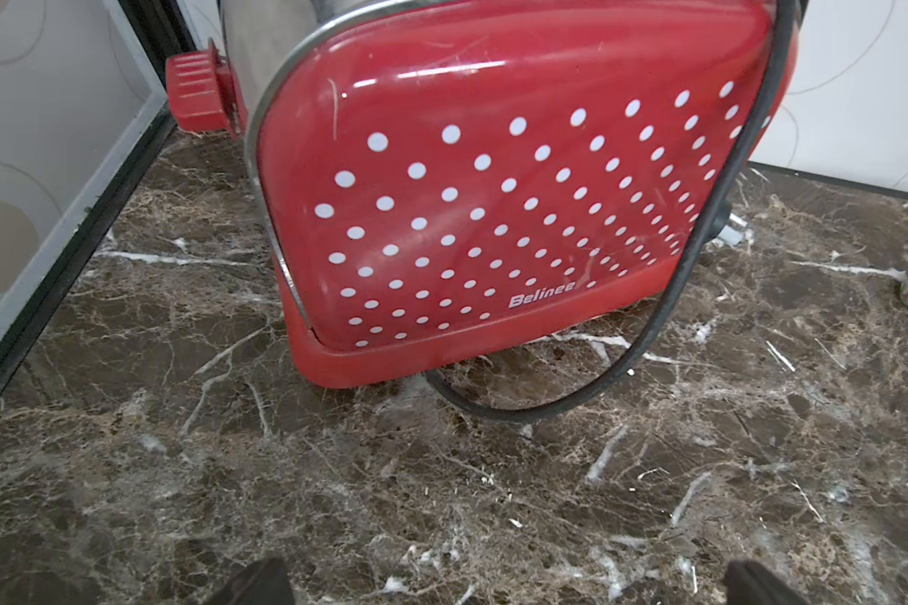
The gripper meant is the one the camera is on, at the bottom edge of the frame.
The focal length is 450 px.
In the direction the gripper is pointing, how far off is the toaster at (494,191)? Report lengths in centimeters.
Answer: 11.6 cm
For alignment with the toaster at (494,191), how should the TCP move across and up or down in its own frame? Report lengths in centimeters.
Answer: left 0.4 cm, then up 5.3 cm
